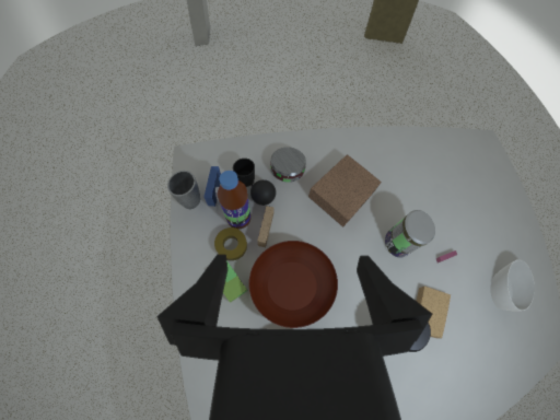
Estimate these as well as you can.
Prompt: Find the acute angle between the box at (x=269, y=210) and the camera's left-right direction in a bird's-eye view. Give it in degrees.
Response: 78

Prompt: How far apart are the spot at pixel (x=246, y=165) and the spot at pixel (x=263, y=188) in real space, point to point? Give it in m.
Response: 0.09

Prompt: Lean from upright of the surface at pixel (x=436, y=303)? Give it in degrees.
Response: 90

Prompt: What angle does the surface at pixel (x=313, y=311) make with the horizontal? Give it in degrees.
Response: 44

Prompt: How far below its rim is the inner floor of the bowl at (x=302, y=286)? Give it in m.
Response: 0.04

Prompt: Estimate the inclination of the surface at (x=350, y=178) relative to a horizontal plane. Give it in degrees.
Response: 0

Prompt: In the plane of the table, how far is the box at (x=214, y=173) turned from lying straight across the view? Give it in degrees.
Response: 86

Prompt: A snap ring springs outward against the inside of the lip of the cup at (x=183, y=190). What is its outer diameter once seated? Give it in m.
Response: 0.06

